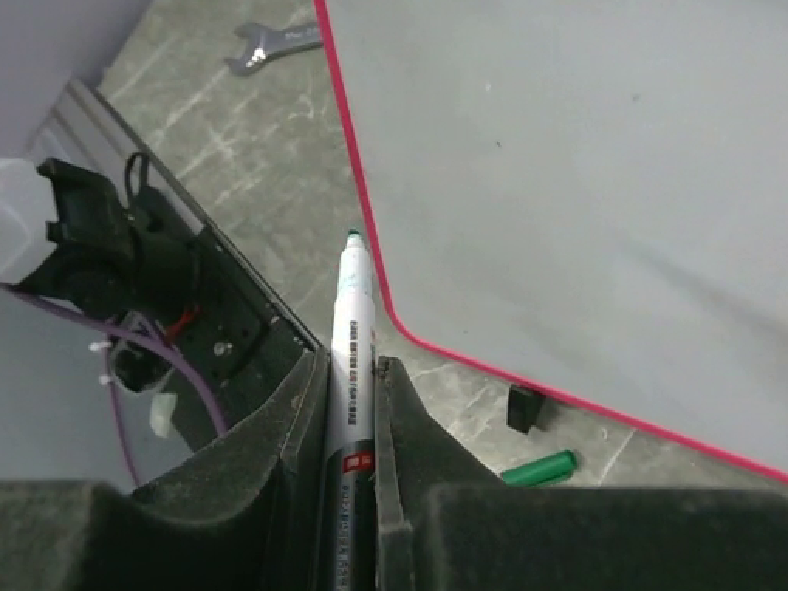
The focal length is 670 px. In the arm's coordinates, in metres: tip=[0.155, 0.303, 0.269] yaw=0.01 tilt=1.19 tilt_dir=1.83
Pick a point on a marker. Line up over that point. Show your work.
Marker: at (346, 579)
Where the gripper would land: (610, 420)
Gap right in the picture ≈ 0.026 m (measured in the arm's xy plane; from this camera angle, the point appears left of the landing spot)
Gap up in the picture ≈ -0.036 m
Picture right, in the arm's axes = (cos(yaw), sin(yaw)) = (cos(0.01), sin(0.01)) = (1.000, 0.010)
Picture up, in the arm's axes = (-sin(yaw), cos(yaw)) = (-0.010, 1.000)
Move = gap right × picture right + gap up × picture up = 0.026 × (1.000, 0.010) + (-0.036) × (-0.010, 1.000) = (0.026, -0.036) m
New position = tip + move = (0.155, 0.303) + (0.026, -0.036) = (0.181, 0.267) m
Distance to move = √(0.026² + (-0.036)²) = 0.044 m
Lined up to begin with (within 0.02 m)? 0.044 ≥ 0.02, so no
